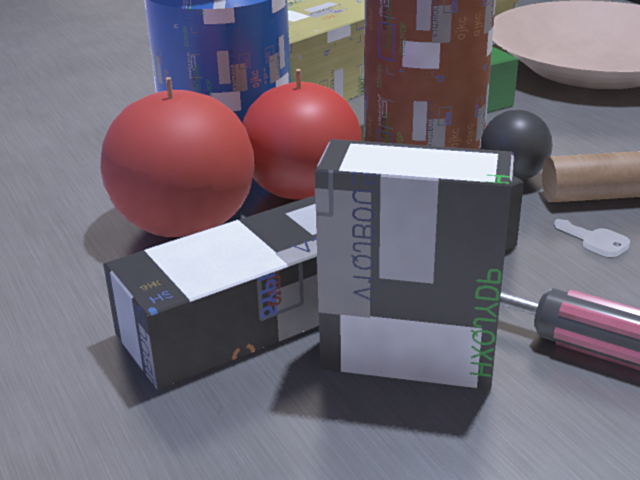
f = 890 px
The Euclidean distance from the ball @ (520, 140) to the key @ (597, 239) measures 71 millimeters.
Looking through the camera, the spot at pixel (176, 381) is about 360 millimeters away.
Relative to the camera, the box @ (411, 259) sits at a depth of 330 millimeters.
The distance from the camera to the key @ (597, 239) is 444 millimeters.
